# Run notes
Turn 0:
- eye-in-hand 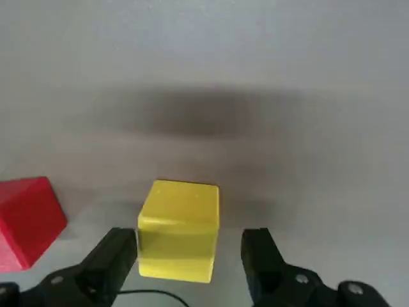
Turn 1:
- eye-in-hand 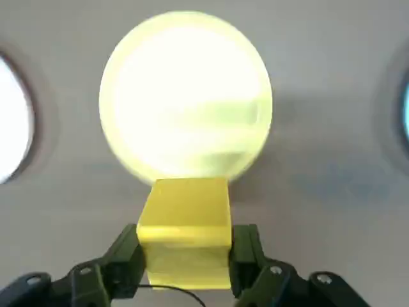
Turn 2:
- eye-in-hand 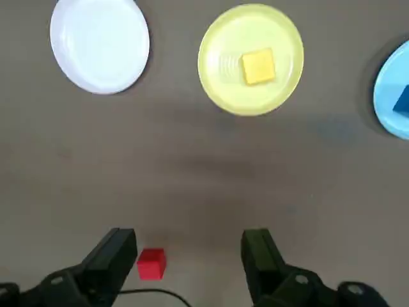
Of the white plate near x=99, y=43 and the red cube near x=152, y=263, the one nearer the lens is the white plate.
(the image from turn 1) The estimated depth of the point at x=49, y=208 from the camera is 325 millimeters.
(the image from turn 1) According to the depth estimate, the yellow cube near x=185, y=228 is 118 millimeters from the camera.
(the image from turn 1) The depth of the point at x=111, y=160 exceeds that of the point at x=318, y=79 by 43 millimeters.
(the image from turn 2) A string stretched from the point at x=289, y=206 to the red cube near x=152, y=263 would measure 320 millimeters.
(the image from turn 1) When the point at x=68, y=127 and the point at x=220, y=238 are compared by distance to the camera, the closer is the point at x=220, y=238.
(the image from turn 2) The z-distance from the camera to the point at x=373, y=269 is 549 millimeters.
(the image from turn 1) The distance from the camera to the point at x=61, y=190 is 317 millimeters.
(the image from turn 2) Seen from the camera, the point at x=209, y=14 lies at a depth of 435 millimeters.
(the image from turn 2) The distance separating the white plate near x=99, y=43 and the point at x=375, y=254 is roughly 715 millimeters.
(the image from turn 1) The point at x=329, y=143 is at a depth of 272 millimeters.
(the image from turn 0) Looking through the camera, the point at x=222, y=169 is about 186 millimeters away.
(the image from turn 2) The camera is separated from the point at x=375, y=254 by 539 millimeters.
